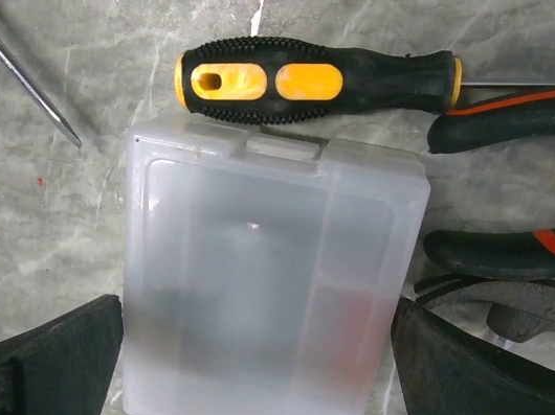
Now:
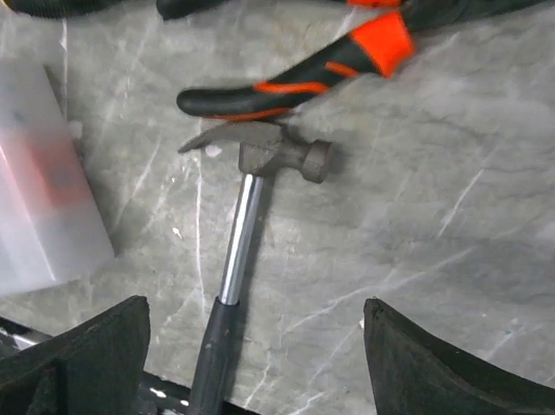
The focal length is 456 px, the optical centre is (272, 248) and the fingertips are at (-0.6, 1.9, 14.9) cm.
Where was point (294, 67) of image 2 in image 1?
out of view
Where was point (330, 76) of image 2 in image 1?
out of view
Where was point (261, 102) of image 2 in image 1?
out of view
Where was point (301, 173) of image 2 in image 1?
out of view
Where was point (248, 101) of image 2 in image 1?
[546, 271]
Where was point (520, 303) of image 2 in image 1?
out of view
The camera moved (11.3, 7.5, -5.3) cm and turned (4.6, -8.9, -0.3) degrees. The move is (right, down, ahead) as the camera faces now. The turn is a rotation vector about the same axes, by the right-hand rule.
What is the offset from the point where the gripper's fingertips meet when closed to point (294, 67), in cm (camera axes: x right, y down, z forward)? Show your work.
In image 1: out of view, so can't triangulate
Estimated depth ≈ 17.3 cm
Right of the camera = (x - centre x) × depth / focal length = (294 - 272) × 17.3 / 456 = 0.8 cm
Down from the camera = (y - centre y) × depth / focal length = (67 - 248) × 17.3 / 456 = -6.9 cm
From the fingertips = (right, down, depth) - fingertips = (0.8, -6.9, 17.3) - (-0.6, 1.9, 14.9) = (1.4, -8.8, 2.4) cm
Between the fingers? no
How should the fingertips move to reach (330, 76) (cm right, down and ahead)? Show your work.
In image 1: out of view, so can't triangulate
Estimated depth ≈ 16.9 cm
Right of the camera = (x - centre x) × depth / focal length = (330 - 272) × 16.9 / 456 = 2.1 cm
Down from the camera = (y - centre y) × depth / focal length = (76 - 248) × 16.9 / 456 = -6.4 cm
From the fingertips = (right, down, depth) - fingertips = (2.1, -6.4, 16.9) - (-0.6, 1.9, 14.9) = (2.7, -8.3, 2.0) cm
Between the fingers? no
